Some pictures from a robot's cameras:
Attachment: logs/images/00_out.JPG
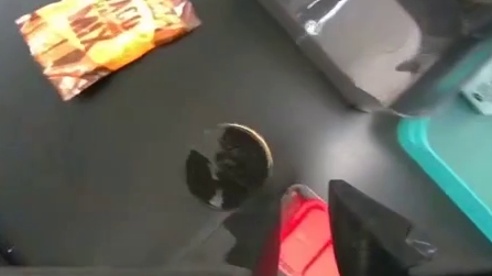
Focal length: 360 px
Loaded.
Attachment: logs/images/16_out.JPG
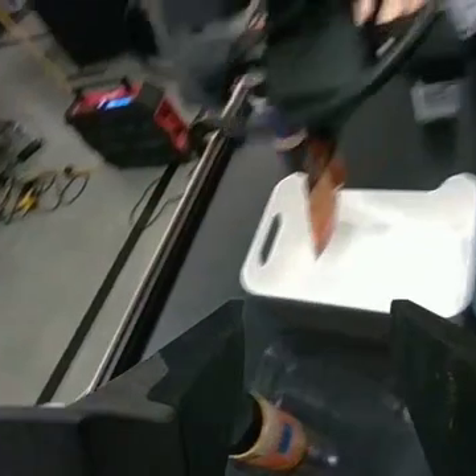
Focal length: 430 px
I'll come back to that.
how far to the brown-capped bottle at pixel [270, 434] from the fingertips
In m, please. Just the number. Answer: 0.235
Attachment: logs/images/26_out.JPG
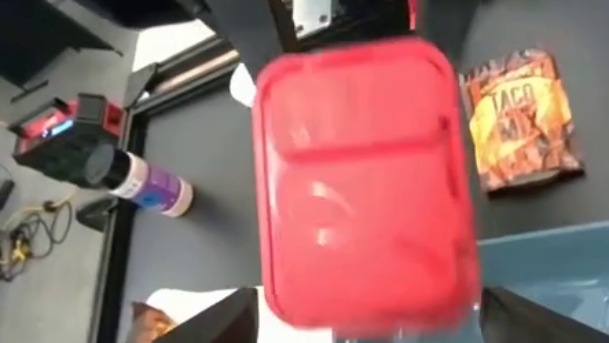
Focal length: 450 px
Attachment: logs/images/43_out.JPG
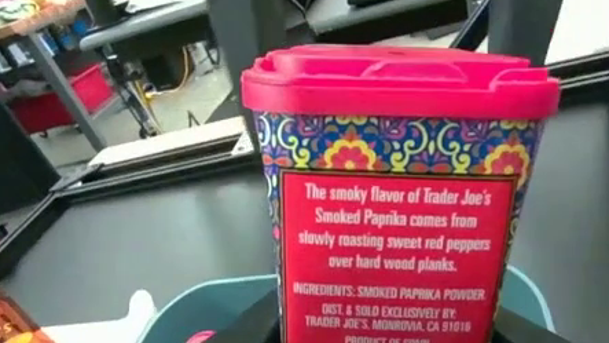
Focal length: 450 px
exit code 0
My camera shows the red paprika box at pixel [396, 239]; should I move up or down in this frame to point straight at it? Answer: up
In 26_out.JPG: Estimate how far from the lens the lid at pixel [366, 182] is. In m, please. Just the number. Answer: 0.099
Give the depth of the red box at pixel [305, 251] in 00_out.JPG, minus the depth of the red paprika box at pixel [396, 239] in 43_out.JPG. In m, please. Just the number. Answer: 0.147
